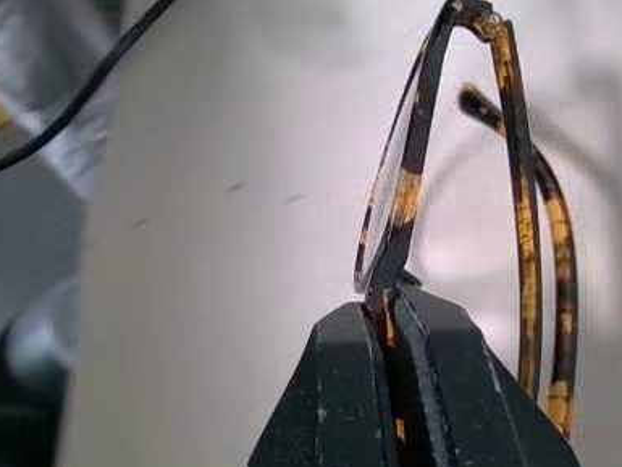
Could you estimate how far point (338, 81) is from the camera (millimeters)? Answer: 221
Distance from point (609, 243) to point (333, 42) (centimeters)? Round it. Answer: 13
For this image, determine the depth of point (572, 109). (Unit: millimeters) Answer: 168
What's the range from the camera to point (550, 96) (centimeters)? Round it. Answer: 17
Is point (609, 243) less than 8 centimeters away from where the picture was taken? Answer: No.
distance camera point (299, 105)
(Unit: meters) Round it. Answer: 0.22
